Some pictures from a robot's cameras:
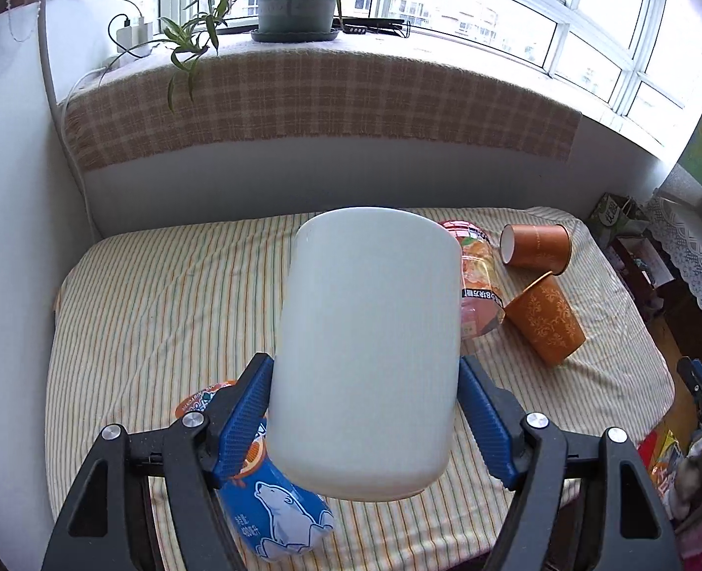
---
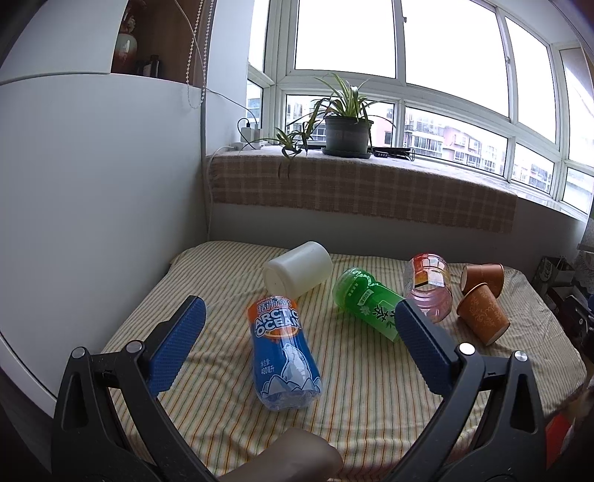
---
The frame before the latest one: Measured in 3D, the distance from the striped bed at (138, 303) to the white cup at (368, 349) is 29.6 cm.
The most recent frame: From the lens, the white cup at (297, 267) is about 32.8 cm away.
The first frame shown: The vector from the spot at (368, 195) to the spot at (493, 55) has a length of 103.7 cm.
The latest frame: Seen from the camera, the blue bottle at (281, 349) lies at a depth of 19.5 cm.
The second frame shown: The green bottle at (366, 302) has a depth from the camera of 27.8 cm.
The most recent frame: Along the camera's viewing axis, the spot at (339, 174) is 52.5 cm out.
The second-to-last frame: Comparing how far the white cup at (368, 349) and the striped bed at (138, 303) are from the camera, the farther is the striped bed.
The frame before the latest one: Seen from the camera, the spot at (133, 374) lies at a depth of 22.5 cm.
